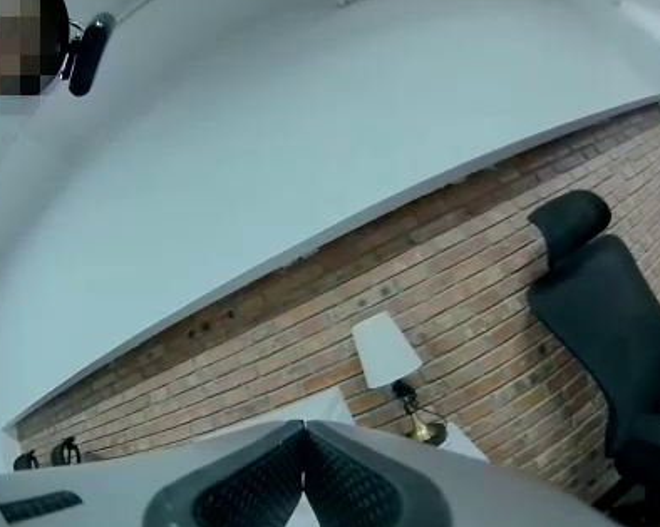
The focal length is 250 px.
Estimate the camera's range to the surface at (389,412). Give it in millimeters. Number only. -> 700
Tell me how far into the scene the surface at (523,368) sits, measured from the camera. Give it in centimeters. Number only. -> 67.5
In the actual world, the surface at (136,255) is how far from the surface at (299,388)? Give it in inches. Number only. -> 33.4
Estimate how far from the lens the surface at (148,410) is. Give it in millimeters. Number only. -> 807
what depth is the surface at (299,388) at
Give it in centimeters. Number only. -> 76.3
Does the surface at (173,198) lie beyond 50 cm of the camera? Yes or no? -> Yes
